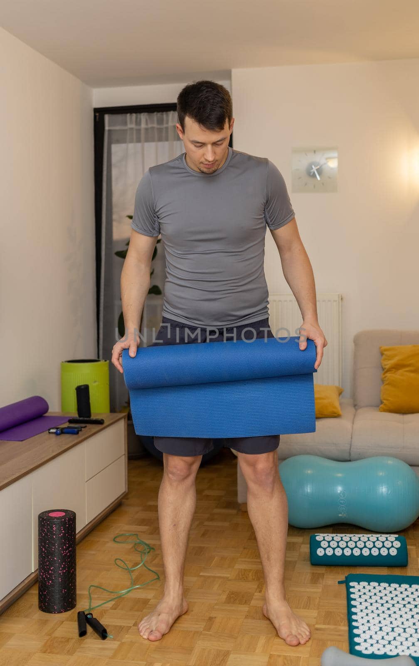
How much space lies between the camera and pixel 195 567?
255cm

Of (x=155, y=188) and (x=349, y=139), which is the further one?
(x=349, y=139)

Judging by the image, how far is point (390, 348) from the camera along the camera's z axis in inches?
142

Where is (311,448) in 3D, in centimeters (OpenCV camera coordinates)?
(46, 52, 311)

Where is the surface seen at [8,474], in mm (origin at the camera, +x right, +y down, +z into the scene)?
(-665, 470, 2271)

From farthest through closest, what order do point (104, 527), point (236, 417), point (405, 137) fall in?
point (405, 137)
point (104, 527)
point (236, 417)

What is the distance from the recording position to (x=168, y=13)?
3.25 meters

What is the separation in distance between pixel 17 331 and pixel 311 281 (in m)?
1.93

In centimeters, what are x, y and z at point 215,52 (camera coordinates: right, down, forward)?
(3, -158, 386)

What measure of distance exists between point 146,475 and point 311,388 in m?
2.16

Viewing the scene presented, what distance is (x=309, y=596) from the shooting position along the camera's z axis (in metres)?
2.27

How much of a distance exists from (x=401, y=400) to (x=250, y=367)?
1.76 meters

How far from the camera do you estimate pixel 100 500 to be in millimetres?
3021

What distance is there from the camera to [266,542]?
201cm

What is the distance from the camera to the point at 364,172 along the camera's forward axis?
415 centimetres

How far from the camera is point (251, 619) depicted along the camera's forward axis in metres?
2.11

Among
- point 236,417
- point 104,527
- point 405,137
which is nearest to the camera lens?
point 236,417

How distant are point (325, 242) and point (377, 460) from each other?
5.83ft

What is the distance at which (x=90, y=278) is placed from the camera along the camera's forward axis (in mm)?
4543

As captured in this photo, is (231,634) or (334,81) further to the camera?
(334,81)

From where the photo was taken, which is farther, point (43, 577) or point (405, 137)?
point (405, 137)

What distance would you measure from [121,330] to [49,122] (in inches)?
53.3

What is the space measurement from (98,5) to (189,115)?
1685mm
